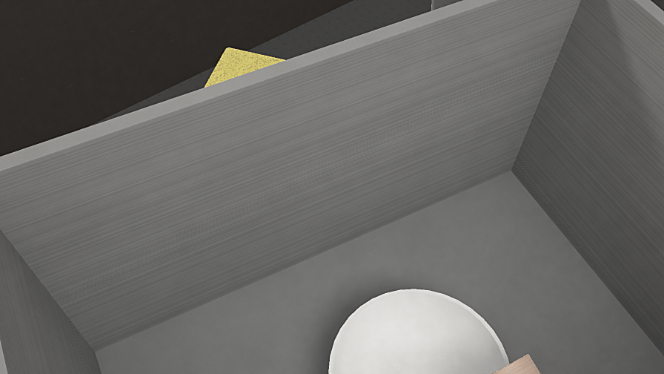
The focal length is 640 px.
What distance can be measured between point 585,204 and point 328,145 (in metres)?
0.223

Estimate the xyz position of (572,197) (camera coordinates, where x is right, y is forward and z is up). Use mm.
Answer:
(194, 518, -8)

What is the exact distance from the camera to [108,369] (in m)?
0.474

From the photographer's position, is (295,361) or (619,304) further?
(619,304)

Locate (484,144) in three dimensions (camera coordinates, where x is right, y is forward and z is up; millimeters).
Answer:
(124, 522, 35)

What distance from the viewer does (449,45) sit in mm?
400

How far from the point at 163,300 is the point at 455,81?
0.856ft

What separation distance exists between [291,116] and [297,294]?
18.3 cm

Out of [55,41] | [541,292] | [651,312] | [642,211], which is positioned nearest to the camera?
[642,211]

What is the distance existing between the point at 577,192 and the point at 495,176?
86mm

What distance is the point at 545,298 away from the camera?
1.683 ft

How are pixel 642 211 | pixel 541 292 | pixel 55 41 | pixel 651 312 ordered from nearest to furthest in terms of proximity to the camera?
pixel 642 211 → pixel 651 312 → pixel 541 292 → pixel 55 41

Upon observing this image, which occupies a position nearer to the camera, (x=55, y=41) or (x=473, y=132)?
(x=473, y=132)

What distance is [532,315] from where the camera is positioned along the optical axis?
50.5 centimetres

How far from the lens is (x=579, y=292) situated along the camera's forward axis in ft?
1.695

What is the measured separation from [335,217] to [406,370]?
0.126m

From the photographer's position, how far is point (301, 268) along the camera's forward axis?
52.4cm

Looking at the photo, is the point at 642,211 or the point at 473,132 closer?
the point at 642,211

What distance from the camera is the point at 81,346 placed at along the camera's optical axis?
436 mm

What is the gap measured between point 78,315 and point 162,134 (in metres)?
0.168

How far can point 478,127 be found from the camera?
1.628ft

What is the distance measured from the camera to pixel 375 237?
1.780 feet

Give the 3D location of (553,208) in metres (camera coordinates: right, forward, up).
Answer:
(0.188, 0.547, -0.018)
